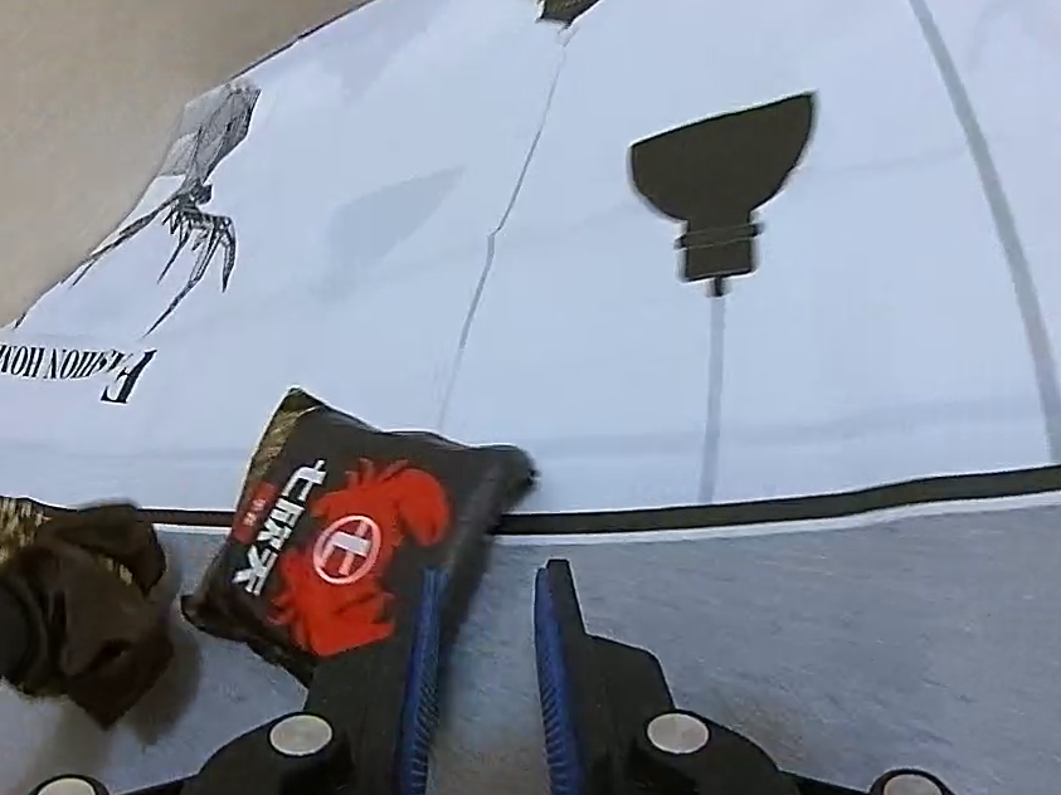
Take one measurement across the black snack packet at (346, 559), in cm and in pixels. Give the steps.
Actual size ≈ 5.8 cm
Endpoints: (291, 671), (411, 431)
Size in the image = √((411 − 291)² + (671 − 431)²) = 268 px
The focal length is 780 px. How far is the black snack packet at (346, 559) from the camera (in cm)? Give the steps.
Depth = focal length × actual size ÷ size in the image = 780 × 5.8 ÷ 268 = 16.9 cm
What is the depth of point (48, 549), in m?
0.15
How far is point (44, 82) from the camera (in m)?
0.38
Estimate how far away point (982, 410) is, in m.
0.12
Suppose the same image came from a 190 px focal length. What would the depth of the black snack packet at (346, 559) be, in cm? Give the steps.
Depth = focal length × actual size ÷ size in the image = 190 × 5.8 ÷ 268 = 4.1 cm
